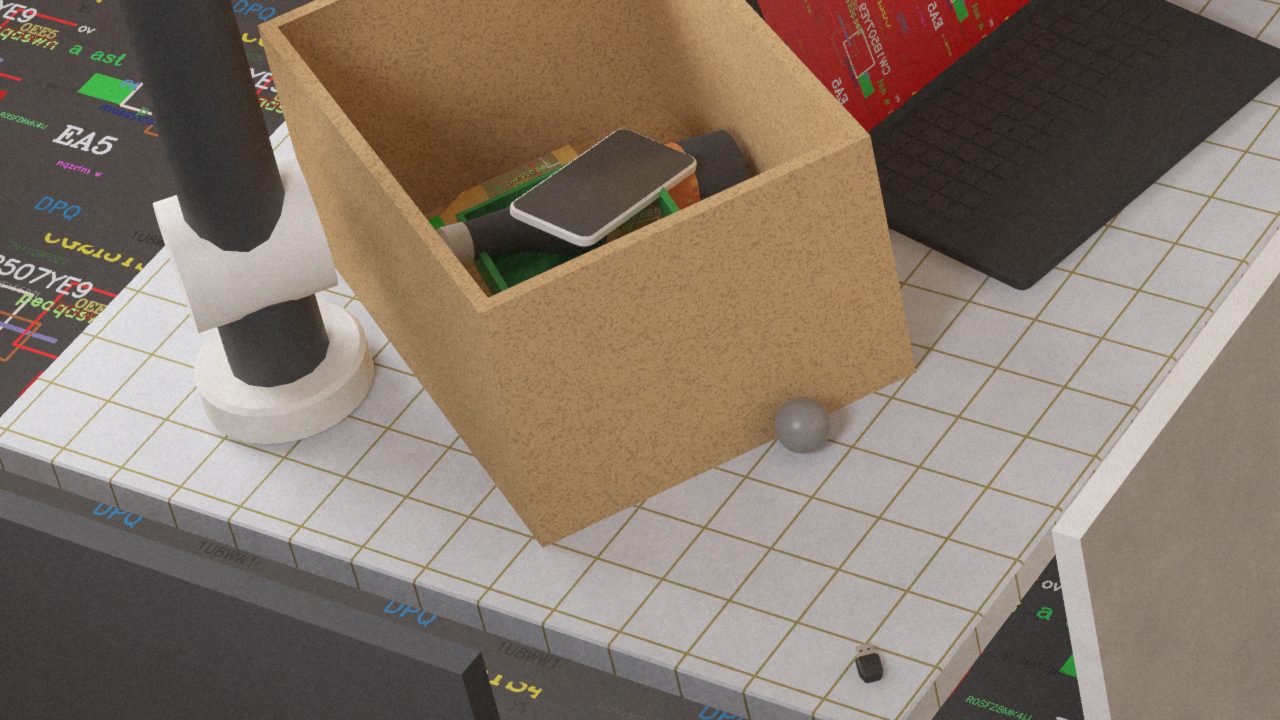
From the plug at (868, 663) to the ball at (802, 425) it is 0.22 m.
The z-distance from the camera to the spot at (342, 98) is 3.68 m.
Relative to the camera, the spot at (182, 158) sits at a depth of 3.45 m.
